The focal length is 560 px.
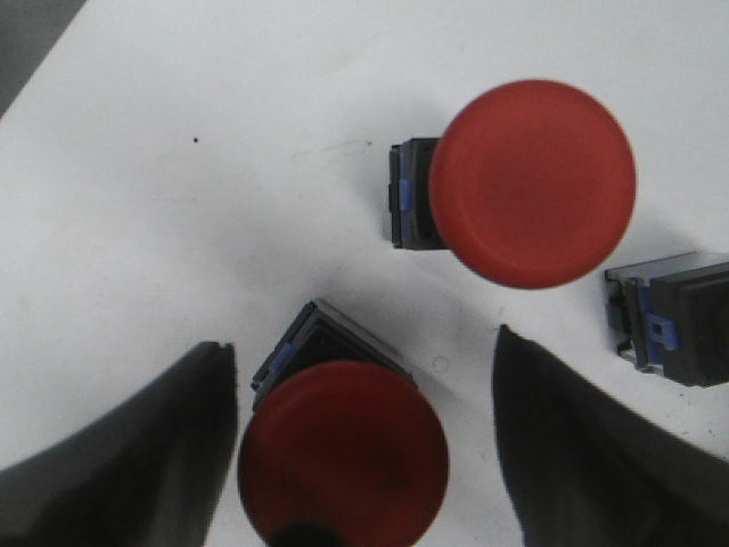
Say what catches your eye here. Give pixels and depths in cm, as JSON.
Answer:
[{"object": "red button", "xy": [343, 450], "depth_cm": 10.0}]

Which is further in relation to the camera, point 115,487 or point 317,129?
point 317,129

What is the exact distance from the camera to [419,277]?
0.582ft

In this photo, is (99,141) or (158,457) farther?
(99,141)

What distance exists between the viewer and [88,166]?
0.546 feet

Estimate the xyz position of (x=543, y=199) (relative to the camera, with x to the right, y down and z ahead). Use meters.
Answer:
(0.032, -0.009, 0.102)

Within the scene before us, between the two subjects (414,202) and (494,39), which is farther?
(494,39)

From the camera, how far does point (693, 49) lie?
0.600 feet

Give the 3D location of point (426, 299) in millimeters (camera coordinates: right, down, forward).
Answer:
(19, 16, 178)

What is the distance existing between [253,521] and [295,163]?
0.103m

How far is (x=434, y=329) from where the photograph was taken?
7.04 inches

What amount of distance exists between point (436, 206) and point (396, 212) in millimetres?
60

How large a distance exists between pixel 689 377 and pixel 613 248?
2.71 inches

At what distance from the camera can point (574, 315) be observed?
183mm

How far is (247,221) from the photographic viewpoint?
17.1 cm

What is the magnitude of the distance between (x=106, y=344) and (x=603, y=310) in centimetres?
15.7

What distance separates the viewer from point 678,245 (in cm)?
18.5

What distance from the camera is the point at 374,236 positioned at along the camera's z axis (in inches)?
6.90
